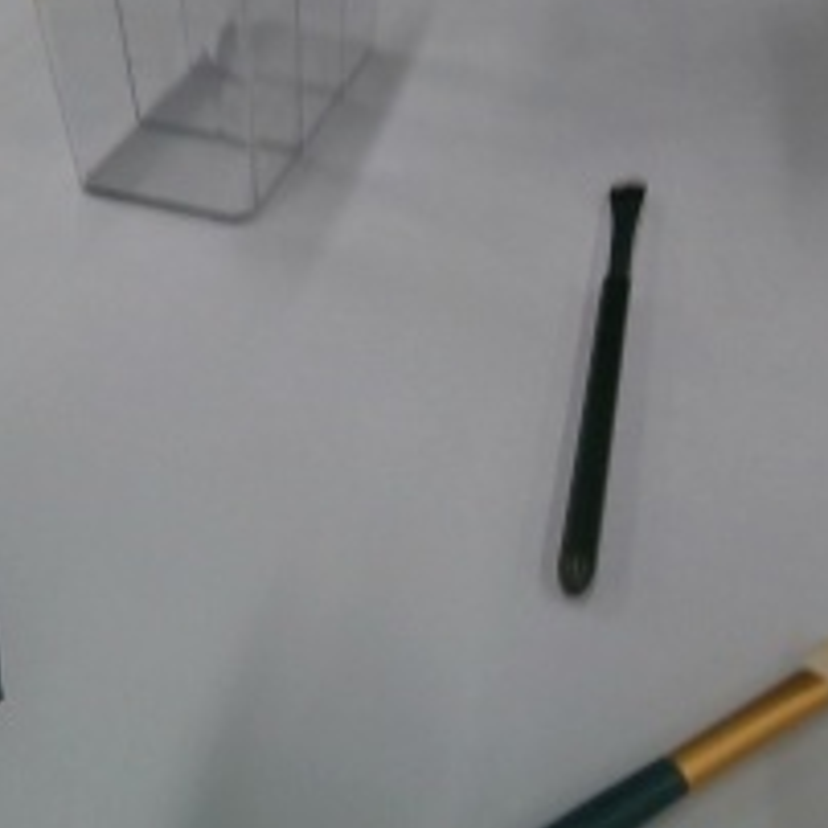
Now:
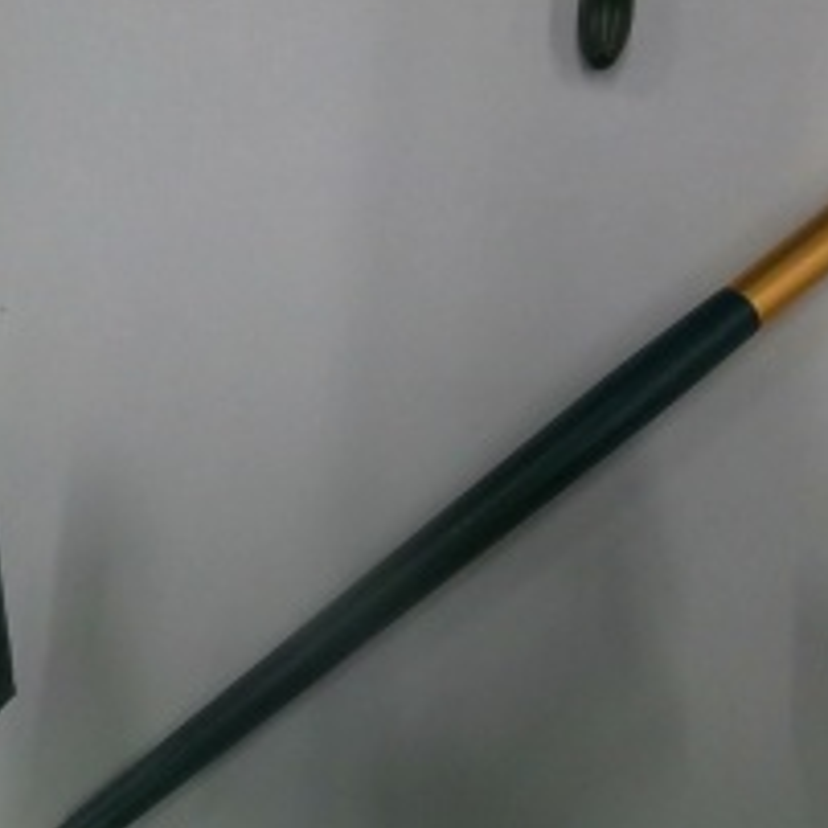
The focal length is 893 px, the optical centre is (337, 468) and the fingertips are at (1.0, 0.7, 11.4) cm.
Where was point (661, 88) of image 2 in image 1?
[618, 612]
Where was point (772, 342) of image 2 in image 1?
[700, 809]
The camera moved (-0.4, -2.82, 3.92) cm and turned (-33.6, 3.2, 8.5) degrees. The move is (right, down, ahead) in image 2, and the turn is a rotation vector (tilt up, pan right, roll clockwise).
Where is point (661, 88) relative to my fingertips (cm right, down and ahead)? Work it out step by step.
Match in image 1: (618, 612)
Lens distortion: small
Without the rotation = (618, 612) rotated by (33.6, -3.2, -8.5) degrees = (565, 21)
Parallax in x = 565 - 661 = -96 px
Pixels from centre = 565 - 337 = 228 px
Depth = (focal length × move right - pixels from centre × move ahead) / parallax = (893 × (-0.4) - 228 × 3.92) / (-96) = (-357.2 - 893.76) / (-96) = -1250.96 / (-96) = 13.0 cm
Right of the camera = (x - centre x) × depth / focal length = (661 - 337) × 13.0 / 893 = 4.7 cm
Down from the camera = (y - centre y) × depth / focal length = (88 - 468) × 13.0 / 893 = -5.5 cm
Offset = (right, down, depth) - fingertips = (4.7, -5.5, 13.0) - (1.0, 0.7, 11.4) = (3.7, -6.2, 1.6) cm
Would the fingertips close on that exact spot? no
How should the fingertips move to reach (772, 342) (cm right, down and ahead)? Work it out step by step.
Match in image 1: (700, 809)
Lens distortion: small
Without the rotation = (700, 809) rotated by (33.6, -3.2, -8.5) degrees = (639, 216)
Parallax in x = 639 - 772 = -133 px
Pixels from centre = 639 - 337 = 302 px
Depth = (focal length × move right - pixels from centre × move ahead) / parallax = (893 × (-0.4) - 302 × 3.92) / (-133) = (-357.2 - 1183.84) / (-133) = -1541.04 / (-133) = 11.6 cm
Right of the camera = (x - centre x) × depth / focal length = (772 - 337) × 11.6 / 893 = 5.7 cm
Down from the camera = (y - centre y) × depth / focal length = (342 - 468) × 11.6 / 893 = -1.6 cm
Offset = (right, down, depth) - fingertips = (5.7, -1.6, 11.6) - (1.0, 0.7, 11.4) = (4.7, -2.3, 0.2) cm
Would the fingertips close on that exact spot? no
